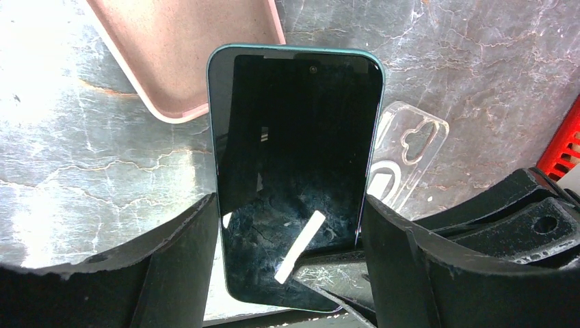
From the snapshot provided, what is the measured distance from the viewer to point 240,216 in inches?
5.67

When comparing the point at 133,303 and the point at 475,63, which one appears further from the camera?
the point at 475,63

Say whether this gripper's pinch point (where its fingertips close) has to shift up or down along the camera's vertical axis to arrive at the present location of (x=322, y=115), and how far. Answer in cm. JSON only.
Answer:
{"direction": "up", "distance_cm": 3.9}

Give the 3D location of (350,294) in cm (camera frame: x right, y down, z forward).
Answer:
(3.0, 6.9, 15.6)

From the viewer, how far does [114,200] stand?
0.167m

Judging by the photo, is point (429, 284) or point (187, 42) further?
point (187, 42)

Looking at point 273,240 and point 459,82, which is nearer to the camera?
point 273,240

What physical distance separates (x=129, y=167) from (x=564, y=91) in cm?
44.2

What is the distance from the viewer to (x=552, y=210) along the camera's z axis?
4.43 inches

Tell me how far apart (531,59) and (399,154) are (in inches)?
6.27

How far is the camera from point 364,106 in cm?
12.0

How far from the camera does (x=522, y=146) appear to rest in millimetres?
355

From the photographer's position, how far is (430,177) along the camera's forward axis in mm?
299

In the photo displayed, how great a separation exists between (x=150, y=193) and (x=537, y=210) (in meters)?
0.192

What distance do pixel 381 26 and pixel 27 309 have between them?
204mm

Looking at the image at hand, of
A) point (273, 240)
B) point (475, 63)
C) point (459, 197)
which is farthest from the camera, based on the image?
point (459, 197)

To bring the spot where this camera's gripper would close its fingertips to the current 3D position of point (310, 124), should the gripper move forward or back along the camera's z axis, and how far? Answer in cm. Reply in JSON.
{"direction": "back", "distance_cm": 2.6}

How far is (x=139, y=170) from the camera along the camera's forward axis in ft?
0.539

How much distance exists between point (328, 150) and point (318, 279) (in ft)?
0.238

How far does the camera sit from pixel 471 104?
269 millimetres

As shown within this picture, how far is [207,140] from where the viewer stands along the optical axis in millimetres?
174

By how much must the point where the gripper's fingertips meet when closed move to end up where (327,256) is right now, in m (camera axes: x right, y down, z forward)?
(0.019, 0.029, 0.003)

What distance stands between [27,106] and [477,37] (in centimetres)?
29.0

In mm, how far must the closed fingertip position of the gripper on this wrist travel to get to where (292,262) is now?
34

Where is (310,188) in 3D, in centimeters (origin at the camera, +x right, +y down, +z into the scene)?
(0.7, 1.1, 13.7)

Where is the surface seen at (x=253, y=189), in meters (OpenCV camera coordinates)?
(-0.019, 0.012, 0.137)

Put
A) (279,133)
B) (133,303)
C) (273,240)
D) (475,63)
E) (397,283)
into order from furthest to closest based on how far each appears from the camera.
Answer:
1. (475,63)
2. (273,240)
3. (279,133)
4. (397,283)
5. (133,303)
